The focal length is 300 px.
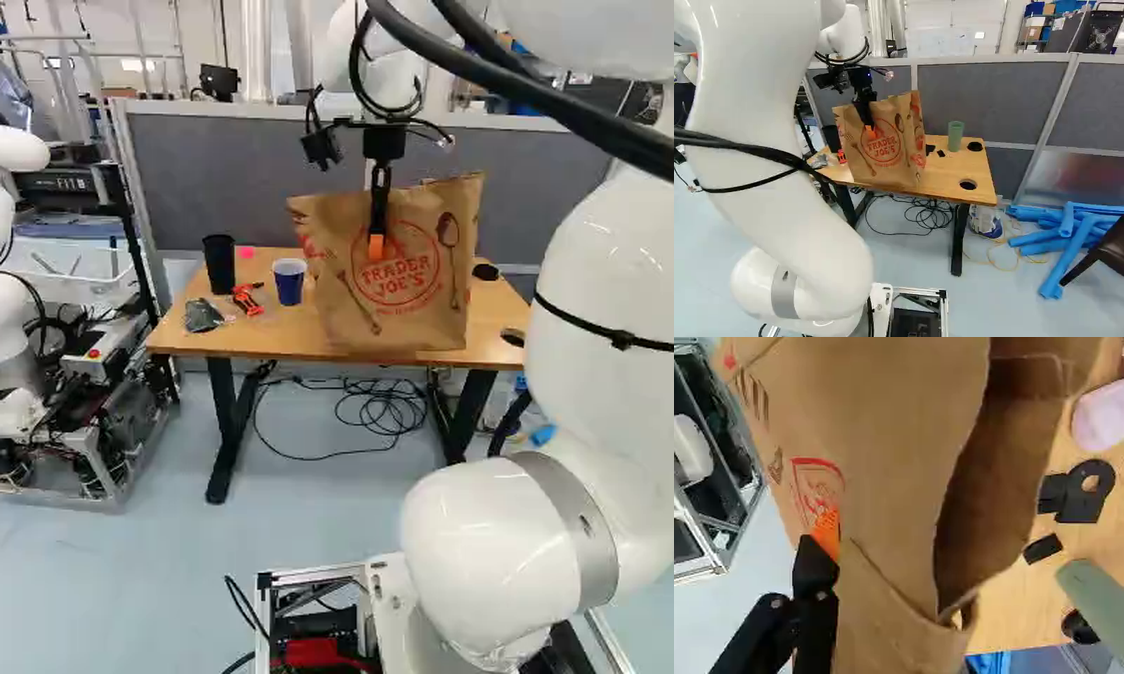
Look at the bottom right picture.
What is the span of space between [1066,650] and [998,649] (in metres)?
0.538

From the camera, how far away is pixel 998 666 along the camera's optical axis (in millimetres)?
1633

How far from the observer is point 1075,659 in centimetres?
107.0

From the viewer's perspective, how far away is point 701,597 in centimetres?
139.1

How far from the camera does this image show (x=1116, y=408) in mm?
402

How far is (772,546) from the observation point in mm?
1284

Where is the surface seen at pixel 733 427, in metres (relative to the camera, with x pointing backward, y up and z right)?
(-0.994, 0.286, -0.602)

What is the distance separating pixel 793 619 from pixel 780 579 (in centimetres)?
139.4

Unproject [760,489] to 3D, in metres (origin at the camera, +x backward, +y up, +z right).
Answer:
(-1.083, 0.058, -0.532)

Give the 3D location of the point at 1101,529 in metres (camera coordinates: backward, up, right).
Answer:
(-0.575, -0.036, 0.332)

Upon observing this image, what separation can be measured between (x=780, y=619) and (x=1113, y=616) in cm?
52.7

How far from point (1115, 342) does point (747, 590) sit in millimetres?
1535

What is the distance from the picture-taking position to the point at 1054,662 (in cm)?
120.7

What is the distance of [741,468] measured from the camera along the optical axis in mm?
1051

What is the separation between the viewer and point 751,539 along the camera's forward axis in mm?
1250

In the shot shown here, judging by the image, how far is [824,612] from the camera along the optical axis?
0.401 ft
